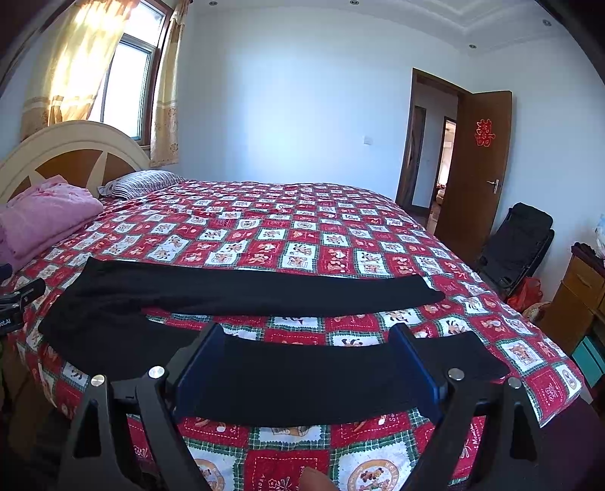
The point at (226, 358) vs the point at (476, 288), which is nearer the lens? Answer: the point at (226, 358)
Camera distance of the point at (429, 278) (centimetres)? Answer: about 54 centimeters
distance the point at (372, 97) and the point at (476, 288)
Give it in centimetres. Answer: about 235 centimeters
